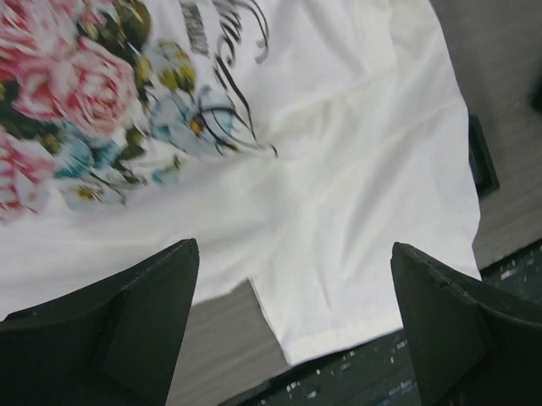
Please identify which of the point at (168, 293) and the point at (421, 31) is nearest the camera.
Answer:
the point at (168, 293)
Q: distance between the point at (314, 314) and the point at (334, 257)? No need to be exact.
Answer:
5 cm
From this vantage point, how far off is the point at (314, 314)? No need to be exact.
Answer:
30 cm
